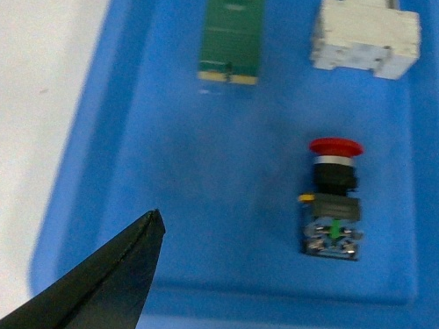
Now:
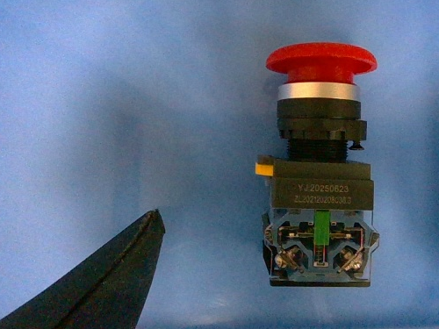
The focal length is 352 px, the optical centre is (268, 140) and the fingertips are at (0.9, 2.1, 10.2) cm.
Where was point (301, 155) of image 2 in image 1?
[324, 191]
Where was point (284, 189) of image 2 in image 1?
[318, 206]
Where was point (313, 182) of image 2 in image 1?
[332, 204]
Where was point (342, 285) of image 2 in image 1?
[344, 259]
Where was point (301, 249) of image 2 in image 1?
[324, 239]
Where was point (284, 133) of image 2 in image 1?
[316, 180]
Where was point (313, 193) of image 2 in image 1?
[332, 209]
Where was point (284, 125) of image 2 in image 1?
[317, 176]
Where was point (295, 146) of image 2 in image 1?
[321, 186]
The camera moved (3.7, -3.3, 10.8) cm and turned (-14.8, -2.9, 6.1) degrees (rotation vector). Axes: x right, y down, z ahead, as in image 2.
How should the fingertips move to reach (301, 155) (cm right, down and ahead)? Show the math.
Match in image 1: (324, 191)
Lens distortion: small
Corrected for the turn = (324, 191) rotated by (14.8, 2.9, -6.1) degrees = (343, 92)
Shift in y = 92 - 155 = -63 px
Pixels from centre = 92 - 140 = -48 px
Depth = (focal length * move down - pixels from centre * move ahead) / shift = (352 * (-3.3) - (-48) * 10.8) / (-63) = (-1161.6 - (-518.4)) / (-63) = -643.2 / (-63) = 10.2 cm
Right of the camera = (x - centre x) * depth / focal length = (301 - 268) * 10.2 / 352 = 1.0 cm
Down from the camera = (y - centre y) * depth / focal length = (155 - 140) * 10.2 / 352 = 0.4 cm
Offset = (right, down, depth) - fingertips = (1.0, 0.4, 10.2) - (0.9, 2.1, 10.2) = (0.1, -1.7, 0.0) cm
Between the fingers? maybe
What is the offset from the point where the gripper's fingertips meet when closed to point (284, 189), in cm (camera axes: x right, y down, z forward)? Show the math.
Match in image 1: (318, 206)
Lens distortion: small
Corrected for the turn = (318, 206) rotated by (14.8, 2.9, -6.1) degrees = (338, 108)
Shift in y = 108 - 189 = -81 px
Pixels from centre = 108 - 140 = -32 px
Depth = (focal length * move down - pixels from centre * move ahead) / shift = (352 * (-3.3) - (-32) * 10.8) / (-81) = (-1161.6 - (-345.6)) / (-81) = -816 / (-81) = 10.1 cm
Right of the camera = (x - centre x) * depth / focal length = (284 - 268) * 10.1 / 352 = 0.5 cm
Down from the camera = (y - centre y) * depth / focal length = (189 - 140) * 10.1 / 352 = 1.4 cm
Offset = (right, down, depth) - fingertips = (0.5, 1.4, 10.1) - (0.9, 2.1, 10.2) = (-0.4, -0.7, -0.1) cm
Between the fingers? yes
